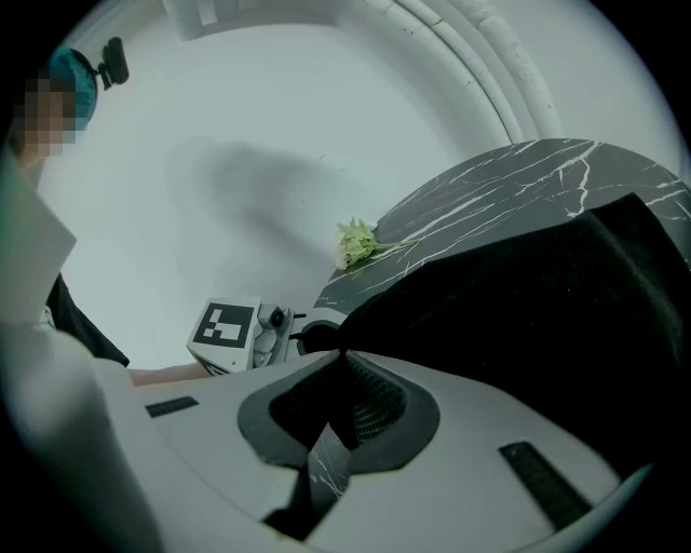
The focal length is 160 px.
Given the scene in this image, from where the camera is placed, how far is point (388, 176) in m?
0.540

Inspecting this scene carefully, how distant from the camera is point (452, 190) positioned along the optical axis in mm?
316

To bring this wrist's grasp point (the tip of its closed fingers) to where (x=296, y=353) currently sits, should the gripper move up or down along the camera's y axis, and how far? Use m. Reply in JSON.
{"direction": "down", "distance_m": 0.030}

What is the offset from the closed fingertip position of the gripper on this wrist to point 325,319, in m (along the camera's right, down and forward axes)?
(-0.017, -0.001, 0.081)

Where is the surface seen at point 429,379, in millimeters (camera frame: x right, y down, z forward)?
(41, 52, 68)

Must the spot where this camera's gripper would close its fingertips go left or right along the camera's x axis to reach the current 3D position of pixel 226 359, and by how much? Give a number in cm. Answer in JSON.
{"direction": "left", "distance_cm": 9.6}

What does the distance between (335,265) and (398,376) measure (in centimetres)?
49.3

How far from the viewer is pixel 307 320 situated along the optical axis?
187 millimetres

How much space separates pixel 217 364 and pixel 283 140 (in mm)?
598

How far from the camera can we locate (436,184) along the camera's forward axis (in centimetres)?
39.5

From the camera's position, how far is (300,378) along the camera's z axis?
0.230 ft

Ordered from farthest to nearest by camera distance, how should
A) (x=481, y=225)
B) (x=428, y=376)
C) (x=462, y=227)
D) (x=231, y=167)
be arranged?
(x=231, y=167), (x=462, y=227), (x=481, y=225), (x=428, y=376)

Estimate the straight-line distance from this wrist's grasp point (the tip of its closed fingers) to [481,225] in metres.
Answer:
0.270

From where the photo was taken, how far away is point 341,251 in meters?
0.488

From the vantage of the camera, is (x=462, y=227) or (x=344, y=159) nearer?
(x=462, y=227)

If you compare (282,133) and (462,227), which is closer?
(462,227)

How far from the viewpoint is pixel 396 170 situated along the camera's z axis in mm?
544

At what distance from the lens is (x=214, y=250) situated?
0.415 meters

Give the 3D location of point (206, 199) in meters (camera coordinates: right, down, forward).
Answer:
(-0.421, -0.229, 0.379)

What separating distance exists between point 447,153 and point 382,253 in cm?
67.7

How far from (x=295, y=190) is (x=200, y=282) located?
0.417m

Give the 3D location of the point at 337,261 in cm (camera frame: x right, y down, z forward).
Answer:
(-2.7, -4.1, 50.4)

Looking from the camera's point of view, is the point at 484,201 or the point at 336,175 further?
the point at 336,175

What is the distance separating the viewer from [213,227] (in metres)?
0.403

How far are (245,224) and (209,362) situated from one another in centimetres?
44.3

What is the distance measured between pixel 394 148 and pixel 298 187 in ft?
1.310

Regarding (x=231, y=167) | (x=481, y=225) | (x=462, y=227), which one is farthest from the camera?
(x=231, y=167)
